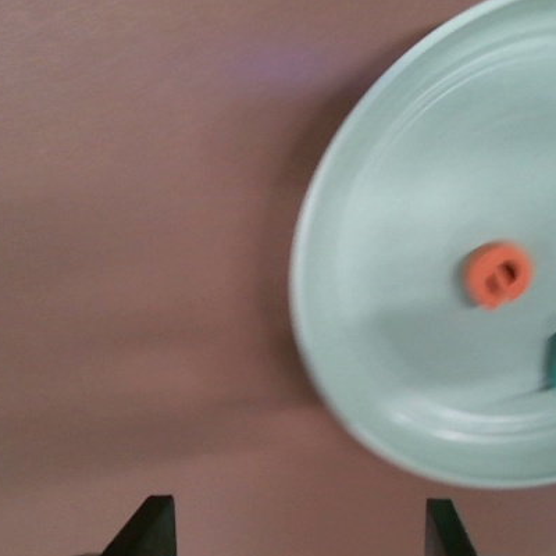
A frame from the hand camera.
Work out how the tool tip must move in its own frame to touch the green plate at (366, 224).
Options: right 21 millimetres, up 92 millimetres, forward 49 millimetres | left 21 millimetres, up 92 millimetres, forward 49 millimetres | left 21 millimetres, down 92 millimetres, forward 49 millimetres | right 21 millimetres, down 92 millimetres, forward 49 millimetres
right 21 millimetres, up 92 millimetres, forward 49 millimetres

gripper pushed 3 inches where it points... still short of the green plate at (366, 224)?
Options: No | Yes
No

